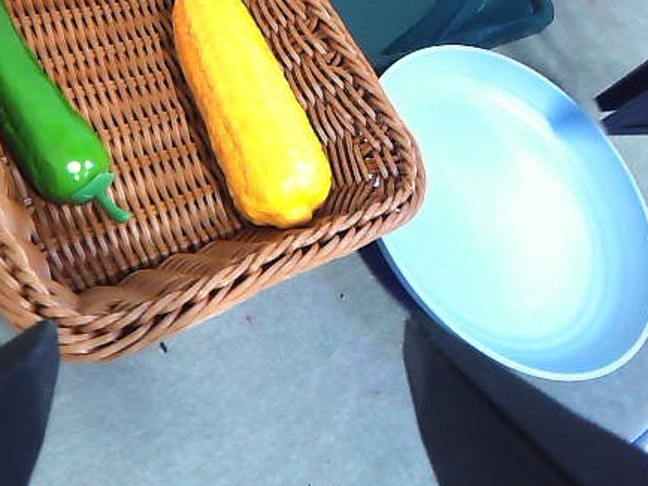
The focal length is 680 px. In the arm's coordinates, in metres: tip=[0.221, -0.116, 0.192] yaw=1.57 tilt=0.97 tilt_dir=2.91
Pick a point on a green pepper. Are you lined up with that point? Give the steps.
Green pepper: pixel (21, 99)
Spot straight below the gripper: (95, 484)
Offset right in the picture ≈ -0.052 m
Offset up in the picture ≈ 0.135 m
Picture right, in the arm's axes = (cos(yaw), sin(yaw)) = (cos(1.57), sin(1.57)) = (0.001, 1.000)
Picture up, in the arm's axes = (-sin(yaw), cos(yaw)) = (-1.000, 0.001)
Move = offset right * picture right + offset up * picture up = -0.052 * (0.001, 1.000) + 0.135 * (-1.000, 0.001) = (-0.135, -0.052) m
New position = tip + move = (0.221, -0.116) + (-0.135, -0.052) = (0.086, -0.168) m
Distance to move = sqrt((-0.135)^2 + (-0.052)^2) = 0.145 m
Lined up (within 0.02 m)? 0.145 >= 0.02, so no
